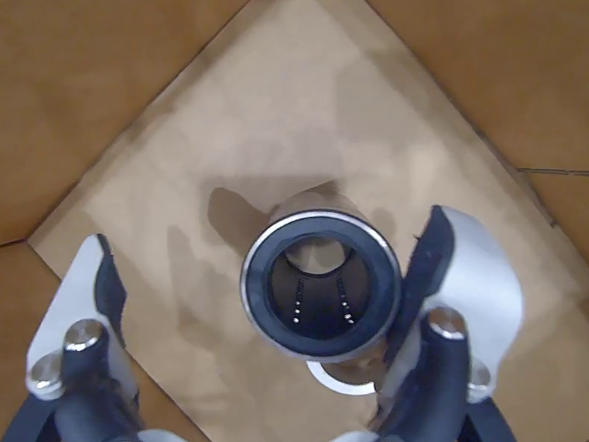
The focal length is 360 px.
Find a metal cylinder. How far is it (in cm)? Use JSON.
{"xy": [321, 278], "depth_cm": 17.4}
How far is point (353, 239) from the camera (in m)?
0.107
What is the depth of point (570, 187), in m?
0.130
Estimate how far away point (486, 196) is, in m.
0.165
